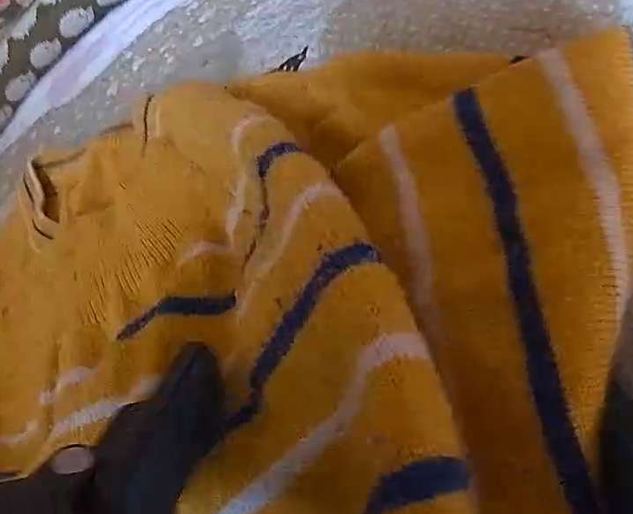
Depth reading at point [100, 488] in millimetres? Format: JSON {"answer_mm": 77}
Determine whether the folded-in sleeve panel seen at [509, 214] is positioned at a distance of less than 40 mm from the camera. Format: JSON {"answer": false}
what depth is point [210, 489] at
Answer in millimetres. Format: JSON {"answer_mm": 111}
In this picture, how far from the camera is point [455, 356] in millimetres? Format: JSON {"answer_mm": 96}
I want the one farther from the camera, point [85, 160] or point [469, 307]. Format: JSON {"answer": "point [85, 160]"}
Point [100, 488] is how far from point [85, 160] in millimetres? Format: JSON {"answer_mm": 221}
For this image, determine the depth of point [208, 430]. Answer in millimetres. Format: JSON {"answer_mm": 112}
